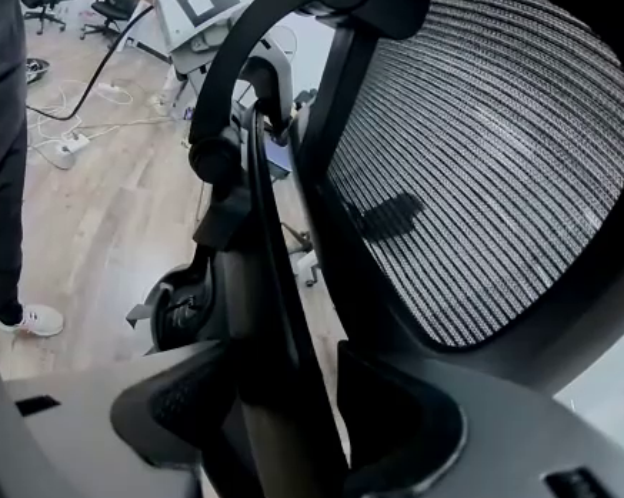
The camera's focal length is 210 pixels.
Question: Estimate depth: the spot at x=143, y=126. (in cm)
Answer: Approx. 113.5cm.

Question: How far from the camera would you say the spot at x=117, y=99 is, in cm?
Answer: Approx. 102.1cm.

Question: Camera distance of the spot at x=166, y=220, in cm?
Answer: Approx. 100.3cm.

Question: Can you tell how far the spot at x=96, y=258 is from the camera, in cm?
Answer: Approx. 64.7cm.

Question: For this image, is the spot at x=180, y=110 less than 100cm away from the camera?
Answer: No.

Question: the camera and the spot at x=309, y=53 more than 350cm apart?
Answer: No.

